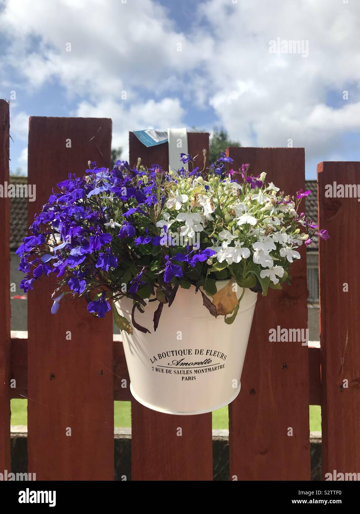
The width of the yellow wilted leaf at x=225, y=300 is 24mm.
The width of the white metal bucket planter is 147mm.
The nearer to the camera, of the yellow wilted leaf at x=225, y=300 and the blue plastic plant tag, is the yellow wilted leaf.
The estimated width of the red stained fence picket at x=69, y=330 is 107mm.
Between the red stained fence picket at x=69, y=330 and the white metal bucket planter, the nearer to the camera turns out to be the white metal bucket planter.
